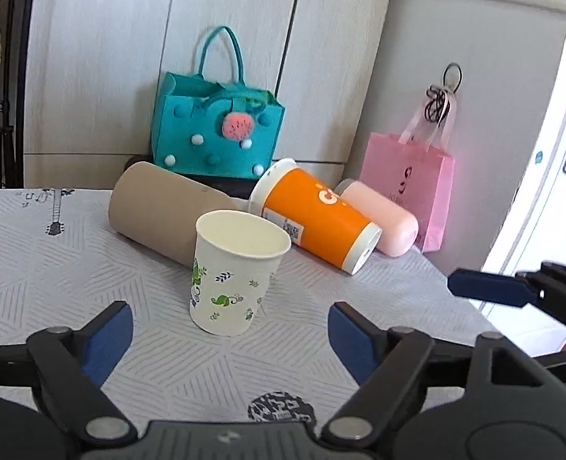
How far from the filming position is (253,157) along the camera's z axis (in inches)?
39.45

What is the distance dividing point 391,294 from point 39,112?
0.899 m

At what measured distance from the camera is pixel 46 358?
0.078 m

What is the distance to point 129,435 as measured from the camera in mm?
58

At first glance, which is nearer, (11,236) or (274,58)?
(11,236)

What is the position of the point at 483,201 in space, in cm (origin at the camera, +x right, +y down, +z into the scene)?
(50.8, -6.5, 95.5)

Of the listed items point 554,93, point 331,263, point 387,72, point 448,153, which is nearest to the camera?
point 331,263

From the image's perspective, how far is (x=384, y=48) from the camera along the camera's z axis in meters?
1.277

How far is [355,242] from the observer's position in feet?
1.381

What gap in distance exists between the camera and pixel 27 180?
928 millimetres

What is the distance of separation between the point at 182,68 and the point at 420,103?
0.656m

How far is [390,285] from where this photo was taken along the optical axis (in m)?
0.452

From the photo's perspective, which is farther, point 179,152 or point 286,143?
point 286,143

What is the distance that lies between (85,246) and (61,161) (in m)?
0.739

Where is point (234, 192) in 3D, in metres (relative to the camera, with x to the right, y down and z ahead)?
(-0.115, -0.090, 0.987)

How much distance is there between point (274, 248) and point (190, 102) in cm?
64.2

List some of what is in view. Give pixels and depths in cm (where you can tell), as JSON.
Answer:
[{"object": "brown cup", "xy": [160, 216], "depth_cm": 35.0}, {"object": "pink cup", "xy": [379, 216]}, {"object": "paper cup", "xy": [235, 277], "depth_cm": 28.3}, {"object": "orange cup", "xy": [318, 222], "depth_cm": 43.2}]

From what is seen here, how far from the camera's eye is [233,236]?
30.8 cm
